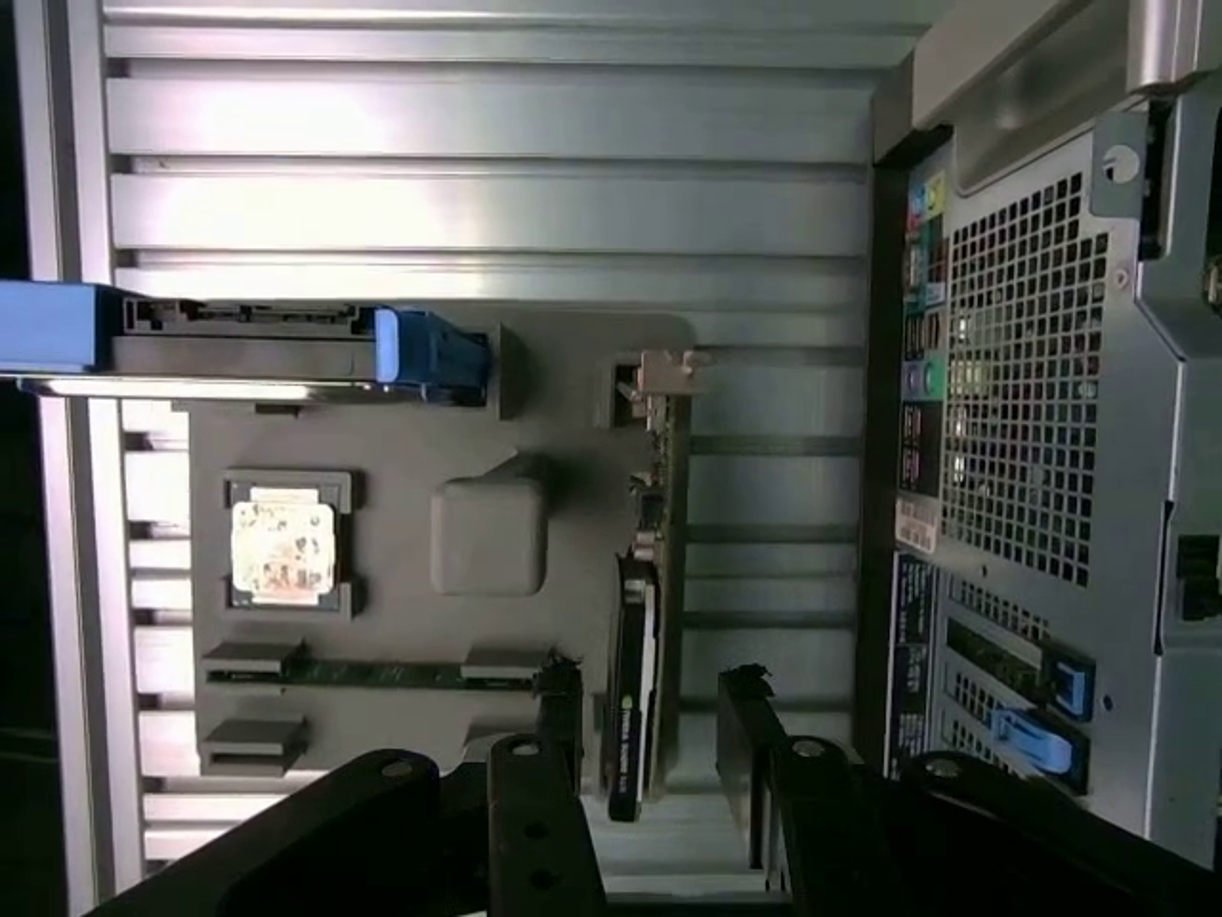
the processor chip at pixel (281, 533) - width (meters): 0.043
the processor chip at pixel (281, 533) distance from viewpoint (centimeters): 31.3
